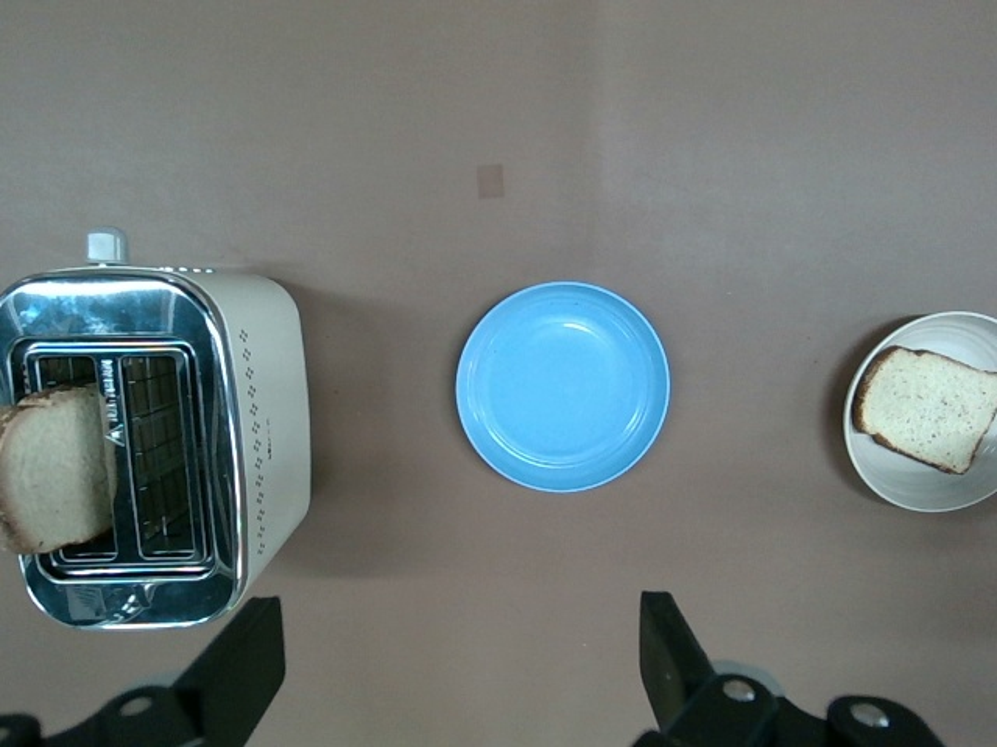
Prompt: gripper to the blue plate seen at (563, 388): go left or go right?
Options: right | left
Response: right

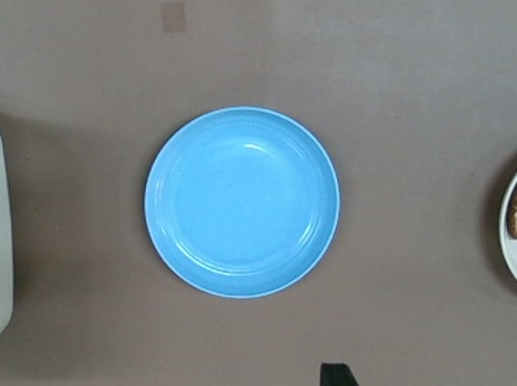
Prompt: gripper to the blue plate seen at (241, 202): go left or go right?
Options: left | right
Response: right

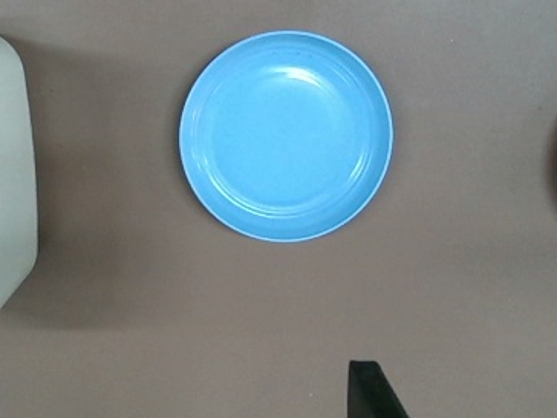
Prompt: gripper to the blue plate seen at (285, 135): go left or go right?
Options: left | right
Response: right

